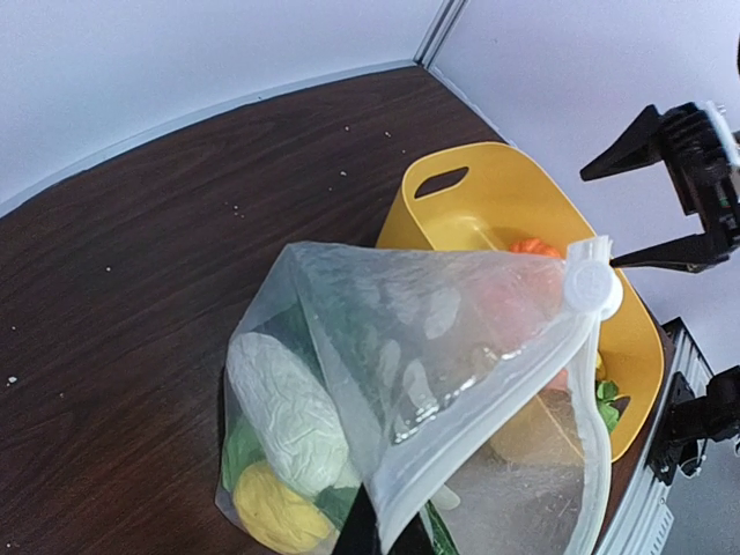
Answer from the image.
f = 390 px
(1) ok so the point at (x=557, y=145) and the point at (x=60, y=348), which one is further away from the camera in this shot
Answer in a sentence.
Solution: Between the point at (x=60, y=348) and the point at (x=557, y=145), the one that lies farther from the camera is the point at (x=557, y=145).
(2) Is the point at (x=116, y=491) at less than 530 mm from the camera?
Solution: yes
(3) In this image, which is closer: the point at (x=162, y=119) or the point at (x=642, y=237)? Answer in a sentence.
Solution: Looking at the point at (x=162, y=119) and the point at (x=642, y=237), what sits nearer the lens is the point at (x=162, y=119).
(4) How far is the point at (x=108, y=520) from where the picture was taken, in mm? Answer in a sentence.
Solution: The camera's distance to the point at (x=108, y=520) comes out to 215 mm.
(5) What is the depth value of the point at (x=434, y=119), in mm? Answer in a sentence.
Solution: From the lens, the point at (x=434, y=119) is about 566 mm away.
